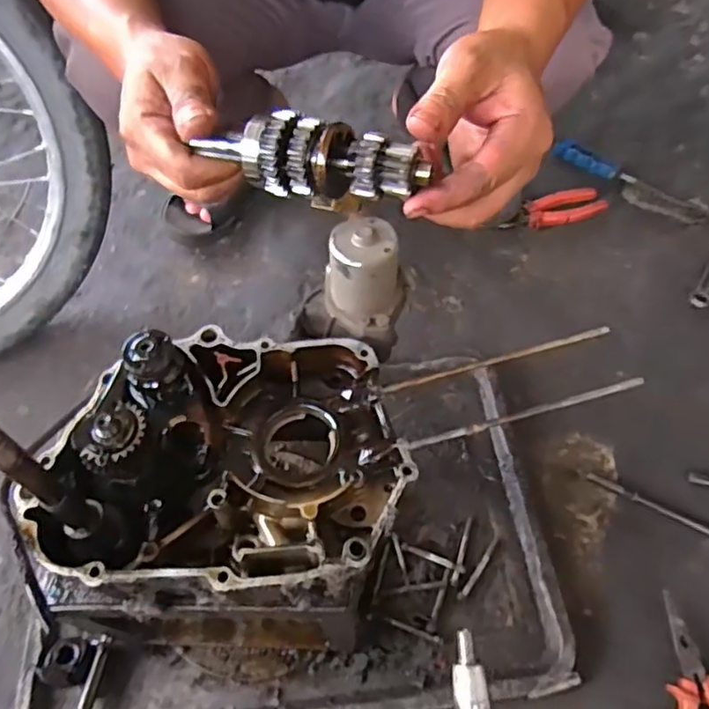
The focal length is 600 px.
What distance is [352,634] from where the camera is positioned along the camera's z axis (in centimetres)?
57.7

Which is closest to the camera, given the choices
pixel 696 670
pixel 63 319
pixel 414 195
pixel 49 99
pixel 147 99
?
pixel 414 195

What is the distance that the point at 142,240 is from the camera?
884 mm

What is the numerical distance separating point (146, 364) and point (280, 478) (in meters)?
0.120

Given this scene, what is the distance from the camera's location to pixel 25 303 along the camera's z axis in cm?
73.5

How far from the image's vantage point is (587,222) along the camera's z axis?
0.846 m

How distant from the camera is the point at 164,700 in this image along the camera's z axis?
0.563 meters

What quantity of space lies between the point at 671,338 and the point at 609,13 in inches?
29.07

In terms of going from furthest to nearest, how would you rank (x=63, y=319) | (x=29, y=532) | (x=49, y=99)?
(x=63, y=319)
(x=49, y=99)
(x=29, y=532)

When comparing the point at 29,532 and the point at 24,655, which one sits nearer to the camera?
the point at 29,532

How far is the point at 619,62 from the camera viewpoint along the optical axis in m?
1.026

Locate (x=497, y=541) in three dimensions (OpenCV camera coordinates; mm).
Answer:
(143, 186, 618)

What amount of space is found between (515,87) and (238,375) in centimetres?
26.1

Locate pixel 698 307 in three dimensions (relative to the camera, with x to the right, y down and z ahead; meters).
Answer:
(0.425, -0.059, 0.745)

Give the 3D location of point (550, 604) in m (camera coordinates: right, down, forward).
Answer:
(0.181, 0.230, 0.573)

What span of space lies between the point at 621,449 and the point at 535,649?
0.776 ft

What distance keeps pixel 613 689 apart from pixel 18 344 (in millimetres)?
755

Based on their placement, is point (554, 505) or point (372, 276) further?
point (554, 505)

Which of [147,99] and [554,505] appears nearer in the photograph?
[147,99]

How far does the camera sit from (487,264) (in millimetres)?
816

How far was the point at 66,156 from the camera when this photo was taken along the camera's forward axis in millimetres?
654

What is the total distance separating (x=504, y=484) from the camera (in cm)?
64.2

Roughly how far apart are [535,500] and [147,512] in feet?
1.308
